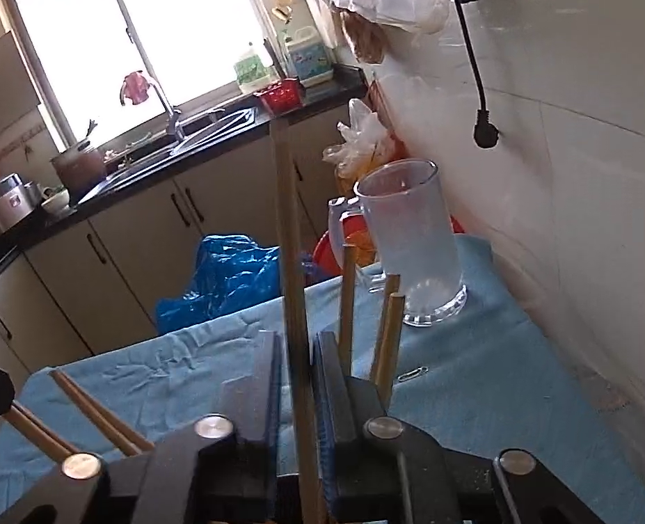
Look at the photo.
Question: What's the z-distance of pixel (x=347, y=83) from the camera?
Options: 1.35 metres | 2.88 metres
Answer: 1.35 metres

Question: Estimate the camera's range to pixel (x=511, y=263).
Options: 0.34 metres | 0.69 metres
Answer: 0.69 metres

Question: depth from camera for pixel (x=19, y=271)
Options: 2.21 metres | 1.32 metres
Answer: 1.32 metres

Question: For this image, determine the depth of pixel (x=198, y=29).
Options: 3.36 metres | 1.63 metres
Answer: 1.63 metres

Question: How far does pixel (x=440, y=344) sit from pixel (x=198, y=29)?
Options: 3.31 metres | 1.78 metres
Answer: 1.78 metres

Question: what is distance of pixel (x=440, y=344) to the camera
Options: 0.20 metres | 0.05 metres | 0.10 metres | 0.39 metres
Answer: 0.39 metres

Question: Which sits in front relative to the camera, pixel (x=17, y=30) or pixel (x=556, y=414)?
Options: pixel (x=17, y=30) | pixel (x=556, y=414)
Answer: pixel (x=556, y=414)

